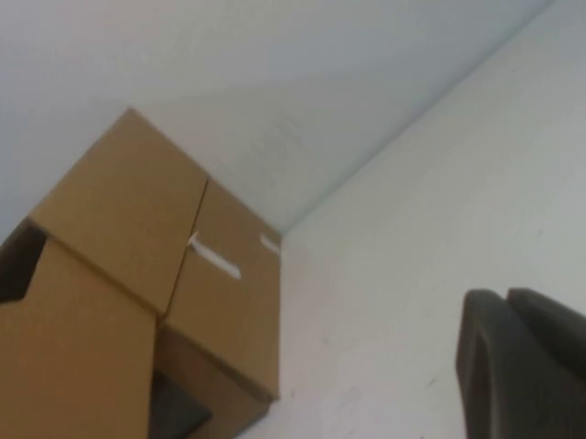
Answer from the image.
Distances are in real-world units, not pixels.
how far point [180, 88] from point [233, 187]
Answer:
144 millimeters
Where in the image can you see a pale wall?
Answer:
[230, 63]
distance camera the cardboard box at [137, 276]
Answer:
474 millimeters
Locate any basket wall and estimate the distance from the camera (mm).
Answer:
I don't see any basket wall in this image.
